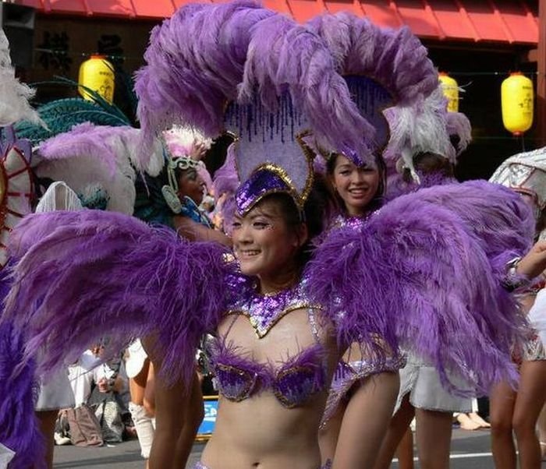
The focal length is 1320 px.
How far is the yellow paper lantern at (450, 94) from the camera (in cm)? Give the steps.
Edge pixels: (443, 72), (455, 112)
Real size: about 41.3 cm
Size in pixels = sqrt((455 - 443)^2 + (112 - 72)^2) = 42 px
Distance = focal length * real size / size in pixels = 1320 * 41.3 / 42 = 1298.0 cm
